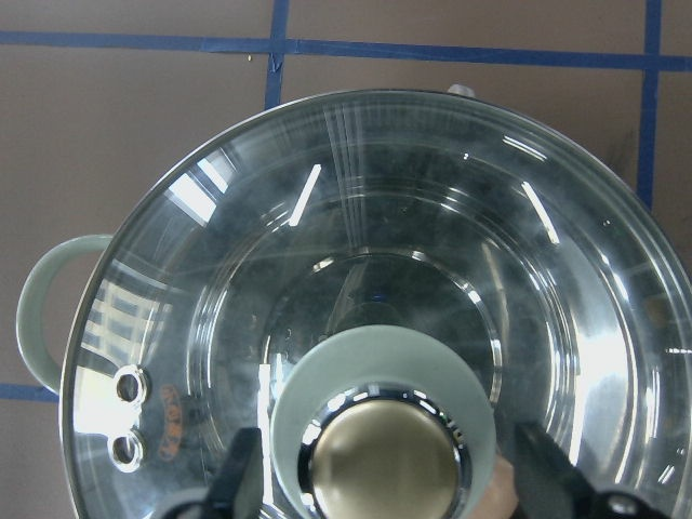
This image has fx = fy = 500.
### How far from the camera would you say the surface at <51, 25> is? Reply in plain English.
The surface at <51, 25> sits 13.2 in from the camera.

### How far would I have to move to get from the surface at <68, 165> to the surface at <51, 25> in a straight line? Reply in plain English.
The 3D distance between the surface at <68, 165> and the surface at <51, 25> comes to 3.8 in.

### In terms of depth, which comes first from the camera: the surface at <156, 23> or the surface at <334, 112>? Reply in plain English.
Of the surface at <156, 23> and the surface at <334, 112>, the lower depth value goes to the surface at <334, 112>.

### For my depth test, please say which of the surface at <269, 93> and the surface at <309, 457> is the farther object. Reply in plain English.
Of the surface at <269, 93> and the surface at <309, 457>, the more distant from the viewpoint is the surface at <269, 93>.

### What's the range from the camera to the surface at <427, 22>? Reply in plain English.
The surface at <427, 22> appears at a camera distance of 12.7 in.

### Under 6 in from the camera, the surface at <68, 165>? (Y/N)
N

### How far does the surface at <269, 93> sit from the surface at <427, 22>? Reply in plain English.
Taking depth into account, the surface at <427, 22> and the surface at <269, 93> are 4.4 in apart.

